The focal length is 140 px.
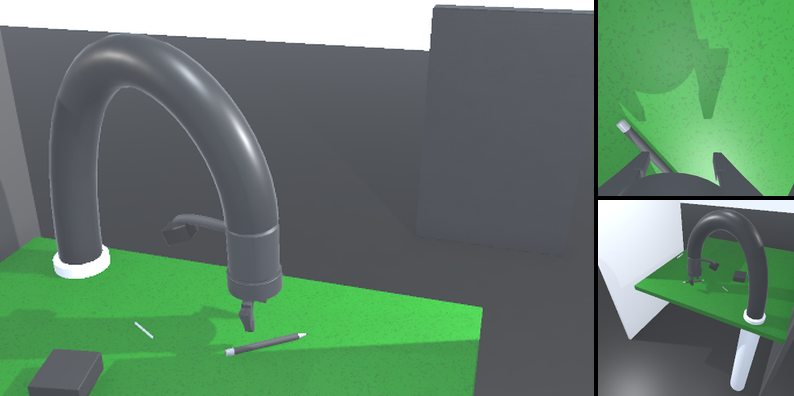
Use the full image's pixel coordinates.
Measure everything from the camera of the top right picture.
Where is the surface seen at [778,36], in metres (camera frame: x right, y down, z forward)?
(0.071, -0.053, 0.127)

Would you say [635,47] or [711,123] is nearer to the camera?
[635,47]

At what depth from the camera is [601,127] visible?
0.15 m

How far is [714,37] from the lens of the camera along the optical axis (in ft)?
0.41

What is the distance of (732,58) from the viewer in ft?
0.43

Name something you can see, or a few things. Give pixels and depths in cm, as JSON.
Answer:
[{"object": "pen", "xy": [643, 145], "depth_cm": 15.1}]

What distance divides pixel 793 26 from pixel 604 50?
0.17 meters

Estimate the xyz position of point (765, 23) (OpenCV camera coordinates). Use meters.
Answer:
(0.059, -0.062, 0.123)

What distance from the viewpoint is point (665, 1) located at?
0.369ft

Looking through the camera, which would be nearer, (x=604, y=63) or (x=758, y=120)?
(x=604, y=63)

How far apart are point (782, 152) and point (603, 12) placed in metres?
0.23

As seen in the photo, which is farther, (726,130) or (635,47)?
(726,130)

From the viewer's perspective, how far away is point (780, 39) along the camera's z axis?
0.420 feet

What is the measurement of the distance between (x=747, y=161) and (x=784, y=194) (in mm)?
83

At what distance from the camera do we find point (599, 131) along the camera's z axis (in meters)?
0.15

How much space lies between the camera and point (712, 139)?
162mm

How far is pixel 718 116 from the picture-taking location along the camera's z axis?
0.15 metres

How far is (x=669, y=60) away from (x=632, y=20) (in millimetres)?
43
